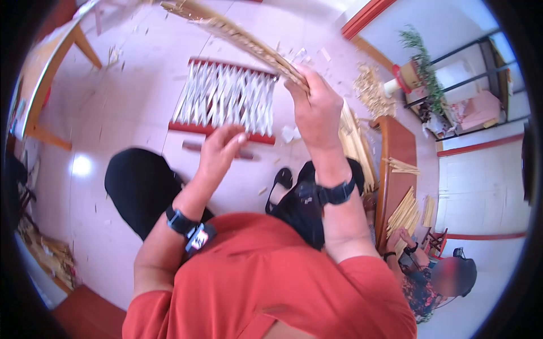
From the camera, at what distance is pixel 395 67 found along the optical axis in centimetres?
104.5

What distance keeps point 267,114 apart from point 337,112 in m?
0.33

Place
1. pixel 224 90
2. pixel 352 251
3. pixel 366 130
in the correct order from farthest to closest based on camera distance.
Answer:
pixel 366 130, pixel 224 90, pixel 352 251

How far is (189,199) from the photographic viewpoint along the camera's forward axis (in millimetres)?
273

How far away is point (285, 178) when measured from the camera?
31.71 inches

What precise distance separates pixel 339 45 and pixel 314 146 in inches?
54.32

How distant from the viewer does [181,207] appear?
0.882 ft

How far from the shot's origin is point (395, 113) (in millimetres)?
1297

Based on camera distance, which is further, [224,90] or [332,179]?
[224,90]

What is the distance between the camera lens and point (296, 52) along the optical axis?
0.94 meters

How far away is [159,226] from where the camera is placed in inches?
9.99

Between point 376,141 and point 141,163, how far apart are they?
2.50 metres

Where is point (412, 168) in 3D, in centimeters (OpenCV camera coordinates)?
(98.6, 4.3, 91.0)

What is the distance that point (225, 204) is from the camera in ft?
2.58

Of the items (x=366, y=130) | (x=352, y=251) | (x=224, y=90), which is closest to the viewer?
(x=352, y=251)

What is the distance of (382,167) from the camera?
35.31 inches

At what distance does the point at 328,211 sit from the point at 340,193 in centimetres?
4.9

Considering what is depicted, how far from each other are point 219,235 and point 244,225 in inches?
2.41

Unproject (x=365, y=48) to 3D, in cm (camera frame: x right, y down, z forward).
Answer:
(86.3, -103.6, 115.8)

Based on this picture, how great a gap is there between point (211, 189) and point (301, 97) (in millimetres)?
212

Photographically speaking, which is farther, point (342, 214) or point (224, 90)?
point (224, 90)

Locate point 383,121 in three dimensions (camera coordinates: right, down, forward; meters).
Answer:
(0.732, -0.264, 0.939)
